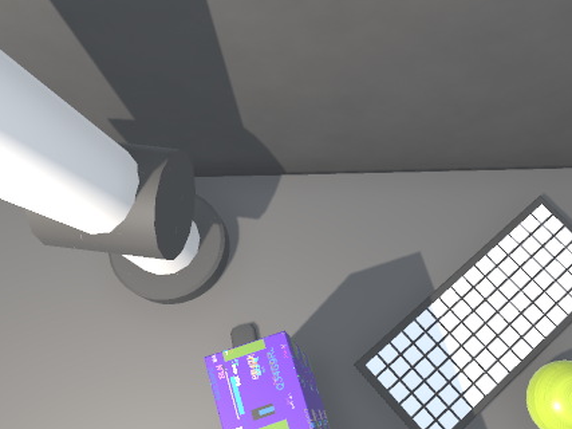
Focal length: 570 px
Relative to the camera, the surface at (569, 59) sits at a depth of 48 centimetres.
From the lens, the keyboard at (485, 323) is about 61 centimetres away.
When the surface at (2, 221) and the surface at (533, 333) are compared by distance to the camera, the closer is the surface at (533, 333).
The distance from the surface at (533, 333) to the keyboard at (485, 323) is 5 centimetres.
From where the picture was taken, the surface at (501, 111) is about 57 centimetres away.
